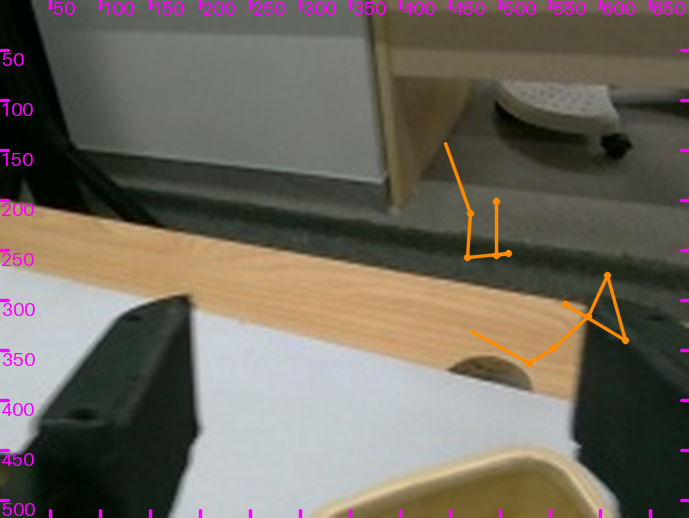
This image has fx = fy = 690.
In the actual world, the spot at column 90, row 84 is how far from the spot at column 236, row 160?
0.43 metres
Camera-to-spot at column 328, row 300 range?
0.46 metres
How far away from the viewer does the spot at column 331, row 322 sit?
0.44 metres
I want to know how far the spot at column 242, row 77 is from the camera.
1.58 metres
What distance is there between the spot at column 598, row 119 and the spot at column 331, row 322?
1.44 metres
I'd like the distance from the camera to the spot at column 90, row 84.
1.78 metres
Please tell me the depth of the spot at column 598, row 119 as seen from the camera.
1.69 metres
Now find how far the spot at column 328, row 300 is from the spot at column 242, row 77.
1.23 metres
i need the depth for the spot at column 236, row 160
1.74 metres
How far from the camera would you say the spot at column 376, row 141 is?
1.56 metres
